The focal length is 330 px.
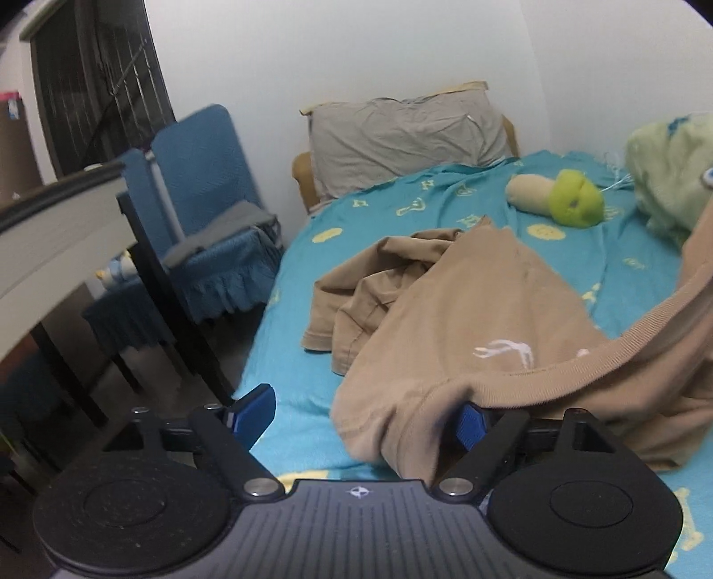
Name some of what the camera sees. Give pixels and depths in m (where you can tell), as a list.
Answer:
- table [58,240]
- grey pillow [401,128]: 0.972 m
- teal bedsheet [446,209]: 0.692 m
- tan sweatshirt [455,320]

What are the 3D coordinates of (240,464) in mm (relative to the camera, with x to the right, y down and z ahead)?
(-28, 36, 67)

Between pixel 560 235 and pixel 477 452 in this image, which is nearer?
pixel 477 452

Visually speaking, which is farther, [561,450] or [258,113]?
[258,113]

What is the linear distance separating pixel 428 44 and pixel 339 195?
0.744 meters

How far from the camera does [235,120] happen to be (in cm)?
113.0

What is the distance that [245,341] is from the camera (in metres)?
1.276

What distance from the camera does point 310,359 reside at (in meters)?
0.386

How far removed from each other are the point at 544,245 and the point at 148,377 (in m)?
1.537

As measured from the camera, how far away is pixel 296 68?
1.024 m

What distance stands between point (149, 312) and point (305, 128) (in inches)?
35.76

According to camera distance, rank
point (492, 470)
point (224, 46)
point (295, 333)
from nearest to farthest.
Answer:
1. point (492, 470)
2. point (295, 333)
3. point (224, 46)

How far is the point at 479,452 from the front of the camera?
7.3 centimetres

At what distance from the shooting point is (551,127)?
3.686 ft

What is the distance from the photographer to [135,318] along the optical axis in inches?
40.00

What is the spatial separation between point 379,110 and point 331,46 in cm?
37.9

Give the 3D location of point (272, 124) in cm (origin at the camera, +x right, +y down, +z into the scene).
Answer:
(-35.8, -73.8, 114.0)

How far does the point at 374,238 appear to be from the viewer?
26.18 inches
